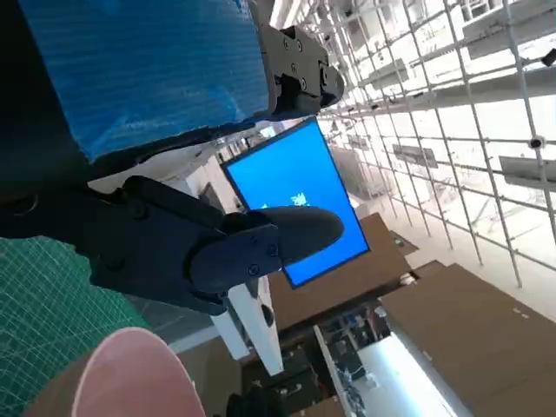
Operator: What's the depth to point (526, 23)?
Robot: approximately 2344 mm
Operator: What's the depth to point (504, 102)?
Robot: approximately 2862 mm
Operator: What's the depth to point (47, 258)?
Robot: approximately 352 mm
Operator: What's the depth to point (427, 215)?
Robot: approximately 4553 mm
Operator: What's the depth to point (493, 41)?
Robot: approximately 2644 mm
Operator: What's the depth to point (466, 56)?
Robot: approximately 3012 mm
